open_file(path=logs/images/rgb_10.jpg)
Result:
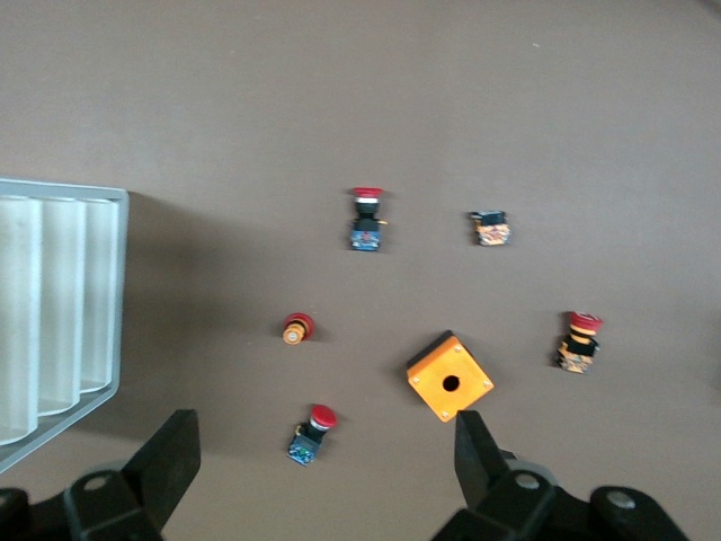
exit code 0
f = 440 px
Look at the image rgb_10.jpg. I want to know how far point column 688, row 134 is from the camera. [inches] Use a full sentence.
Point column 688, row 134 is at a depth of 21.1 inches.

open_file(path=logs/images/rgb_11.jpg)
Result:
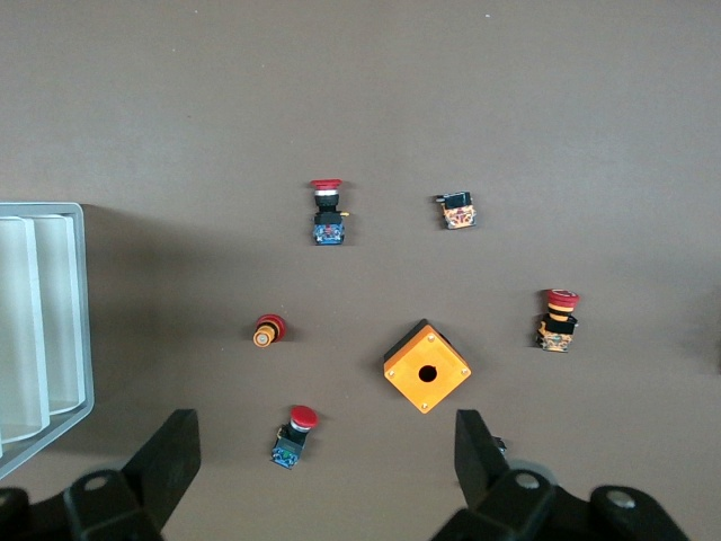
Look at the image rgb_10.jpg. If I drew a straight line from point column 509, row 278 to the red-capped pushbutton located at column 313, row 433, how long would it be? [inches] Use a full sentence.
The direct distance between point column 509, row 278 and the red-capped pushbutton located at column 313, row 433 works out to 13.1 inches.

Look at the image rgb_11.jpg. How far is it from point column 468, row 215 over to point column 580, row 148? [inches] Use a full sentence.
Measured point to point, point column 468, row 215 and point column 580, row 148 are 6.5 inches apart.

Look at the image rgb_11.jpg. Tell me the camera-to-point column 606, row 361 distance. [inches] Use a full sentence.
Looking through the camera, point column 606, row 361 is about 22.6 inches away.

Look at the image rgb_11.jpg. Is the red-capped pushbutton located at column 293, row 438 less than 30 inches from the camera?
yep

